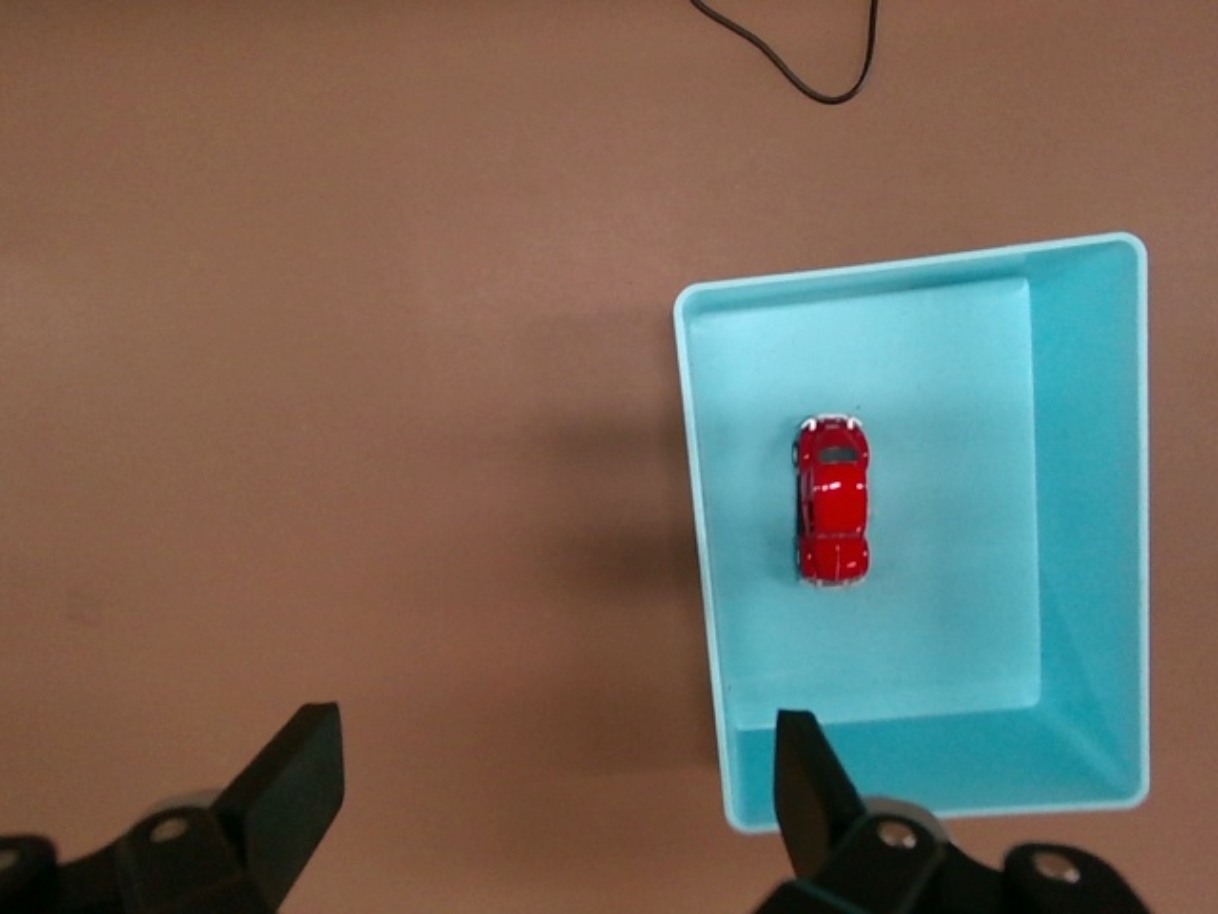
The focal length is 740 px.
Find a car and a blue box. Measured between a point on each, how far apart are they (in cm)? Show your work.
Car: pixel (830, 452), depth ≈ 45.7 cm
Blue box: pixel (975, 676), depth ≈ 51.0 cm
Offset across the image ≈ 19.5 cm
Depth offset = 51.0 - 45.7 = 5.3 cm
Total distance = √(offset across the image² + depth offset²) = √(19.5² + 5.3²) = 20.2 cm
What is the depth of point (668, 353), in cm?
48.8
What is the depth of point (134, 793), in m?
0.558
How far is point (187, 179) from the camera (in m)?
0.489
